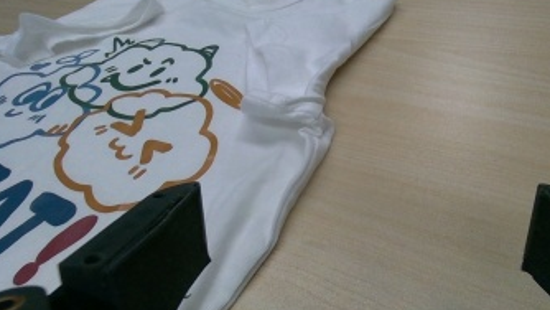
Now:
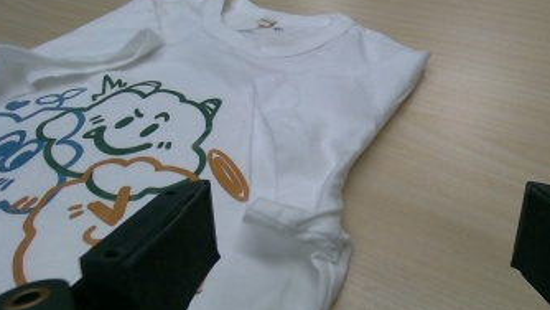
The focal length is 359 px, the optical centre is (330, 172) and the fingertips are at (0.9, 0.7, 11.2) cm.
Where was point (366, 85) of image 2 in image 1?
[343, 18]
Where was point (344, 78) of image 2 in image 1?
[324, 15]
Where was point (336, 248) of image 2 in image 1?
[319, 124]
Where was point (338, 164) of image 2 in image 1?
[319, 70]
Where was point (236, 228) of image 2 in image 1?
[236, 126]
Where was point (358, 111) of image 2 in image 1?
[335, 36]
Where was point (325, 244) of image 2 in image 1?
[309, 121]
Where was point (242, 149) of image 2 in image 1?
[239, 75]
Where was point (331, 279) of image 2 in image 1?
[316, 145]
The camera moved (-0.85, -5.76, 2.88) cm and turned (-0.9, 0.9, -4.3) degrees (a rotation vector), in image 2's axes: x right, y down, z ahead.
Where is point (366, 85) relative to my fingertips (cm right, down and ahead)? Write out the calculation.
In image 1: (343, 18)
Lens distortion: small
With the camera's turn undone = (343, 18) rotated by (0.9, -0.9, 4.3) degrees = (349, 13)
Shift in y = 13 - 85 = -72 px
Pixels from centre = 13 - 172 = -159 px
Depth = (focal length * move down - pixels from centre * move ahead) / shift = (359 * (-5.76) - (-159) * 2.88) / (-72) = (-2067.84 - (-457.92)) / (-72) = -1609.92 / (-72) = 22.4 cm
Right of the camera = (x - centre x) * depth / focal length = (366 - 330) * 22.4 / 359 = 2.2 cm
Down from the camera = (y - centre y) * depth / focal length = (85 - 172) * 22.4 / 359 = -5.4 cm
Offset = (right, down, depth) - fingertips = (2.2, -5.4, 22.4) - (0.9, 0.7, 11.2) = (1.3, -6.1, 11.2) cm
Between the fingers? no
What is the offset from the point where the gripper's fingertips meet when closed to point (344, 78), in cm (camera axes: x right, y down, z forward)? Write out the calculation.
In image 1: (324, 15)
Lens distortion: small
With the camera's turn undone = (324, 15) rotated by (0.9, -0.9, 4.3) degrees = (330, 8)
Shift in y = 8 - 78 = -70 px
Pixels from centre = 8 - 172 = -164 px
Depth = (focal length * move down - pixels from centre * move ahead) / shift = (359 * (-5.76) - (-164) * 2.88) / (-70) = (-2067.84 - (-472.32)) / (-70) = -1595.52 / (-70) = 22.8 cm
Right of the camera = (x - centre x) * depth / focal length = (344 - 330) * 22.8 / 359 = 0.9 cm
Down from the camera = (y - centre y) * depth / focal length = (78 - 172) * 22.8 / 359 = -6.0 cm
Offset = (right, down, depth) - fingertips = (0.9, -6.0, 22.8) - (0.9, 0.7, 11.2) = (0.0, -6.7, 11.6) cm
Between the fingers? no
